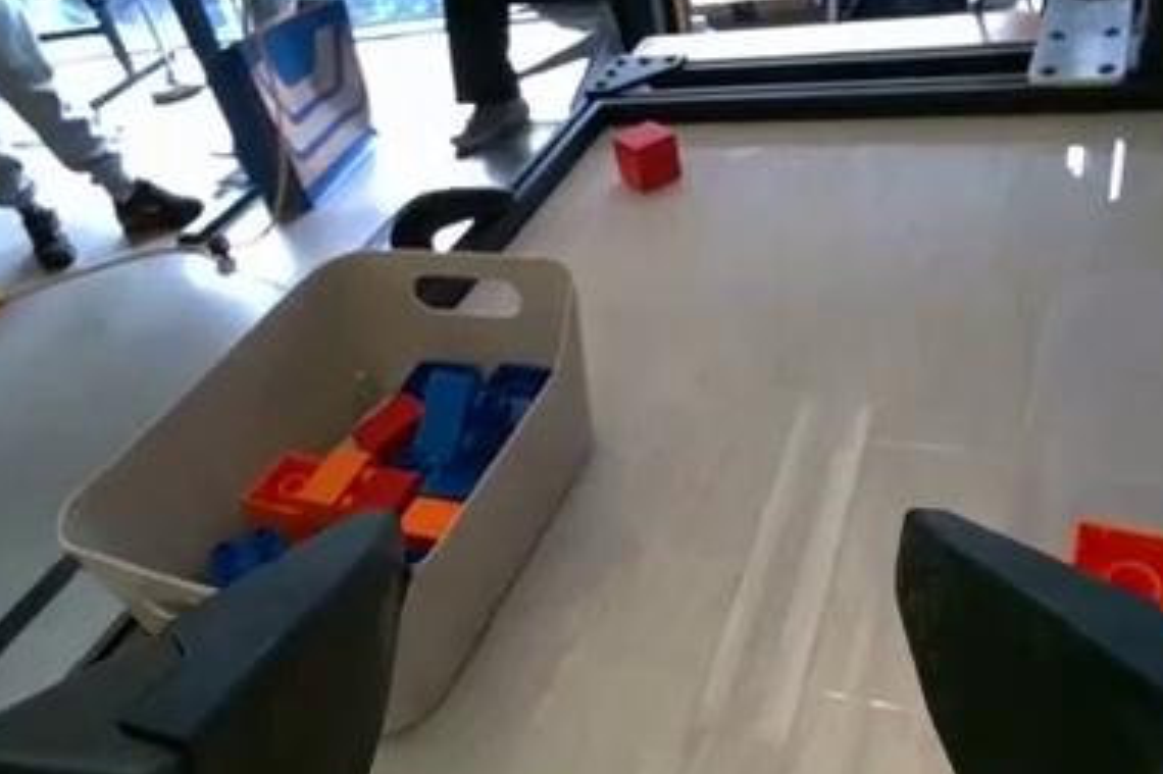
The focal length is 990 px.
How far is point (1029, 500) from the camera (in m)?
0.36
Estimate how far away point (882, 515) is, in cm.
37.7
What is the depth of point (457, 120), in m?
3.21
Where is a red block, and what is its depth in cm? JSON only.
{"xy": [384, 435], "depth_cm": 43.0}
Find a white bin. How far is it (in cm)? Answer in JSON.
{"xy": [350, 331], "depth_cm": 48.1}
